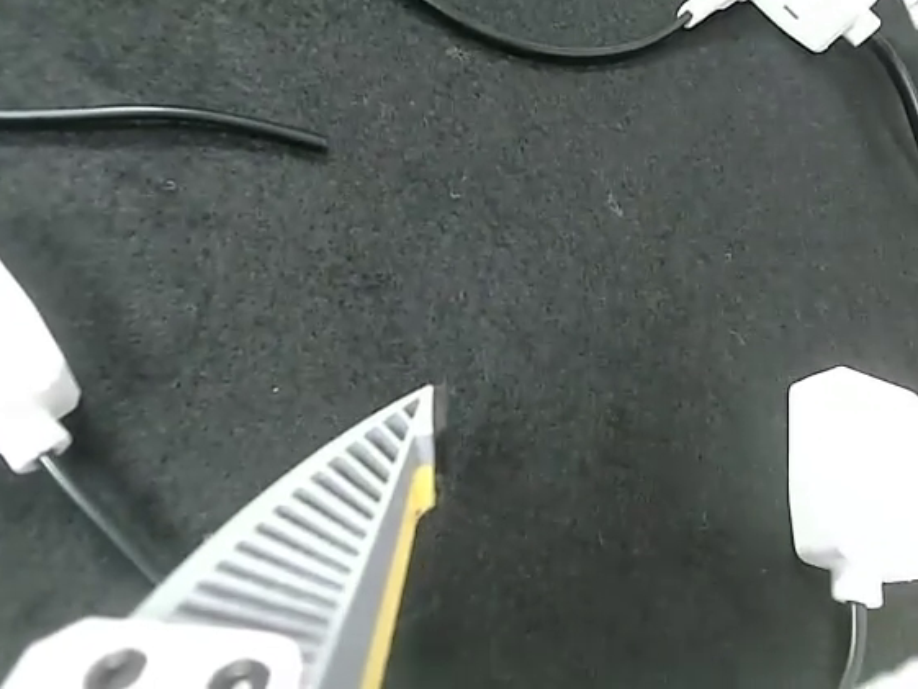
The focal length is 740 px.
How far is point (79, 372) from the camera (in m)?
0.15
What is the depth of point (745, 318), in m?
0.22
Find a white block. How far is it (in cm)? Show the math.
Pixel: (859, 468)
Edges: (850, 369), (868, 607)
Span in pixels = sqrt((868 - 850)^2 + (607 - 369)^2) = 239 px
Physical span: about 5.8 cm
Depth = focal length * physical span / span in pixels = 740 * 5.8 / 239 = 18.0 cm
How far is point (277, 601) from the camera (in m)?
0.08
